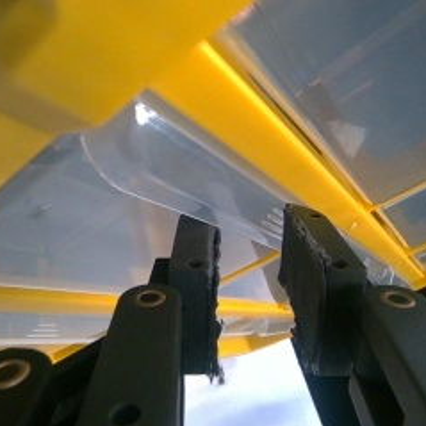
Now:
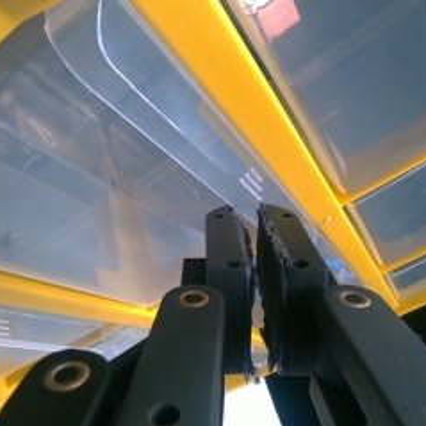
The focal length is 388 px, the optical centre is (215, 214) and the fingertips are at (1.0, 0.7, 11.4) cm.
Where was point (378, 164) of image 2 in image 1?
[406, 176]
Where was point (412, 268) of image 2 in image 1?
out of view
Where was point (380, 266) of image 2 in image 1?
[406, 249]
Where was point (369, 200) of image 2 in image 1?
[396, 204]
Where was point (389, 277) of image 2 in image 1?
[416, 257]
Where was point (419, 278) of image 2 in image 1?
out of view
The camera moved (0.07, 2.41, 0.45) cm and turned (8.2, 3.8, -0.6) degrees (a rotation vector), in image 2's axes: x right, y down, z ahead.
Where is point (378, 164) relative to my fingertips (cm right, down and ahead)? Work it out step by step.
Match in image 1: (406, 176)
Lens distortion: small
Corrected for the turn = (406, 176) rotated by (-8.2, -3.8, 0.6) degrees = (374, 234)
Shift in y = 234 - 164 = 70 px
Pixels from centre = 234 - 214 = 20 px
Depth = (focal length * move down - pixels from centre * move ahead) / shift = (388 * 2.41 - 20 * 0.45) / 70 = (935.08 - 9) / 70 = 926.08 / 70 = 13.2 cm
Right of the camera = (x - centre x) * depth / focal length = (378 - 215) * 13.2 / 388 = 5.5 cm
Down from the camera = (y - centre y) * depth / focal length = (164 - 214) * 13.2 / 388 = -1.7 cm
From the fingertips = (right, down, depth) - fingertips = (5.5, -1.7, 13.2) - (1.0, 0.7, 11.4) = (4.5, -2.4, 1.8) cm
Would the fingertips close on that exact spot? no
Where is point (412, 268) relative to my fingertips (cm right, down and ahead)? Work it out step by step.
Match in image 1: out of view, so can't triangulate
Estimated depth ~ 25.8 cm
Right of the camera = (x - centre x) * depth / focal length = (412 - 215) * 25.8 / 388 = 13.1 cm
Down from the camera = (y - centre y) * depth / focal length = (268 - 214) * 25.8 / 388 = 3.6 cm
From the fingertips = (right, down, depth) - fingertips = (13.1, 3.6, 25.8) - (1.0, 0.7, 11.4) = (12.1, 2.9, 14.4) cm
Would the fingertips close on that exact spot? no
